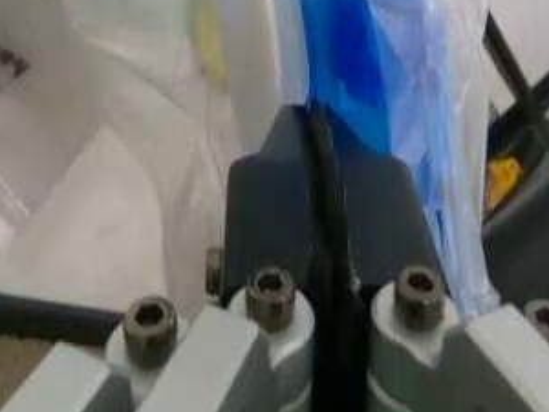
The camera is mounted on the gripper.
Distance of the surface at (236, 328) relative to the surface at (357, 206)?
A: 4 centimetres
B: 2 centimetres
A: 4 centimetres
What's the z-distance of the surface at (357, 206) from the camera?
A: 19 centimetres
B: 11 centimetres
B: 11 centimetres
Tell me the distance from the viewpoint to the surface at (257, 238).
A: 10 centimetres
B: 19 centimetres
A: 10 centimetres
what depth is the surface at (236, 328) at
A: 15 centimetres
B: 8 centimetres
B: 8 centimetres
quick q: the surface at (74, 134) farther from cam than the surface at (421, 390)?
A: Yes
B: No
A: Yes
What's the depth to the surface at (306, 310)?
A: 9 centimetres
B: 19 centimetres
A: 9 centimetres
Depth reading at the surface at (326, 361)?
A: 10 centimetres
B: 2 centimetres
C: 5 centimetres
A: 10 centimetres
